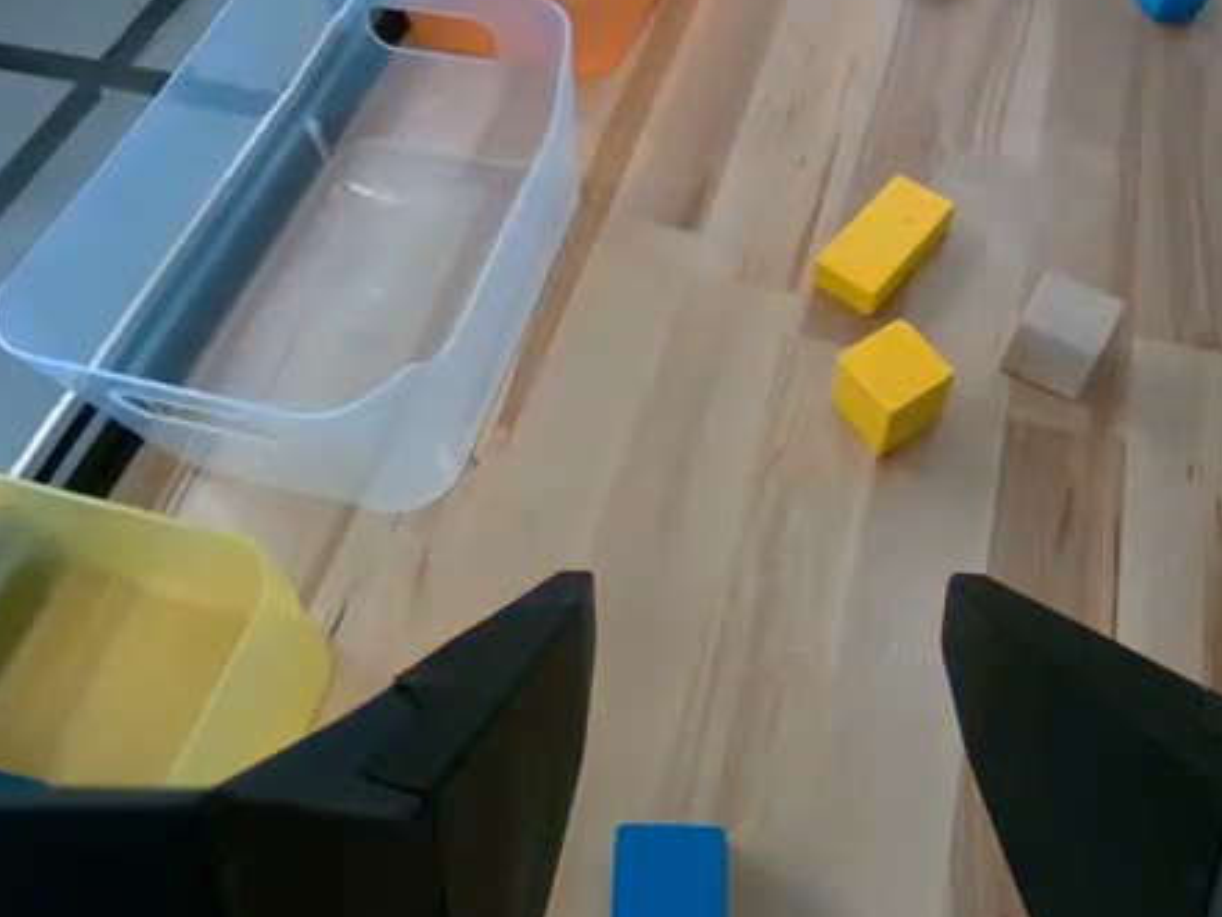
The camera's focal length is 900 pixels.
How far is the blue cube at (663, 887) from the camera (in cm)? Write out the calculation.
True size ≈ 3.2 cm
Edges: (611, 887), (730, 887)
Size in the image = 730 − 611 = 119 px
Depth = focal length × true size / size in the image = 900 × 3.2 / 119 = 24.2 cm
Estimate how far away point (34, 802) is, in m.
0.034
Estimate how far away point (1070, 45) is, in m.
0.437
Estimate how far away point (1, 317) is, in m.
0.279
